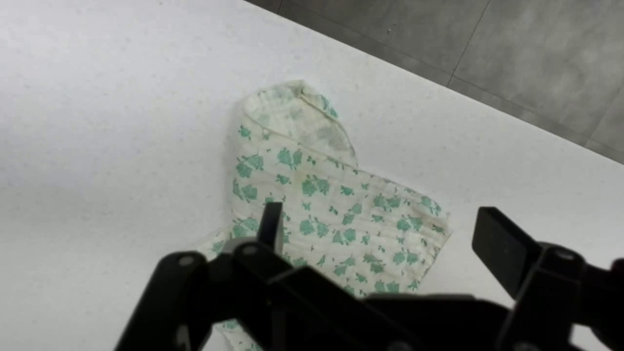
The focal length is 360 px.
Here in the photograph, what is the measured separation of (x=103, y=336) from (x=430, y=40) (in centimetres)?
119.6

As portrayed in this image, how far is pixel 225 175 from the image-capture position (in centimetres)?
31.9

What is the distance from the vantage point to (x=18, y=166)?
29.8 cm

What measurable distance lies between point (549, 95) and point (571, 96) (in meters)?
0.088

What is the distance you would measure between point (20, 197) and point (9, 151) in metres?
0.041

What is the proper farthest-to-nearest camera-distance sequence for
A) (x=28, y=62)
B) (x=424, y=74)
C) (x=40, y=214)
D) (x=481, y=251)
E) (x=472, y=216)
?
(x=424, y=74) > (x=472, y=216) > (x=40, y=214) > (x=28, y=62) > (x=481, y=251)

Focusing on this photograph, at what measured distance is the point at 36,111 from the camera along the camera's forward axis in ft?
0.934

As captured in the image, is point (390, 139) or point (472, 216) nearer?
point (390, 139)

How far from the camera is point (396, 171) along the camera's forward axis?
1.099ft

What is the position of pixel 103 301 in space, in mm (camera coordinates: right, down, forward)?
(-206, 122, 350)

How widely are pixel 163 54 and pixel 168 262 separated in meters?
0.225

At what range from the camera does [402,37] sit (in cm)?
118.2

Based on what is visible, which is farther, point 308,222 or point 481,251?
point 308,222

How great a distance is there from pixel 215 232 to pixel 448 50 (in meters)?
1.137

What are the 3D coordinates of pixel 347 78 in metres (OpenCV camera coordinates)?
(0.029, -0.083, 0.301)

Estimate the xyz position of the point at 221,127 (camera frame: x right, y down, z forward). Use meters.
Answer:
(-0.079, -0.042, 0.304)

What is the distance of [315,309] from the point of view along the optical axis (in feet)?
0.270

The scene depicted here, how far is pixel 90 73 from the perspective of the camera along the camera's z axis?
0.917 feet

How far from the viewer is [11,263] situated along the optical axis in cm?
32.6

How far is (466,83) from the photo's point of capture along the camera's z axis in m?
1.254

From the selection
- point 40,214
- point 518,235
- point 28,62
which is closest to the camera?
point 518,235

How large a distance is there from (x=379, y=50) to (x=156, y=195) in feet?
3.412

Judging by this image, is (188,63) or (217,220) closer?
(188,63)
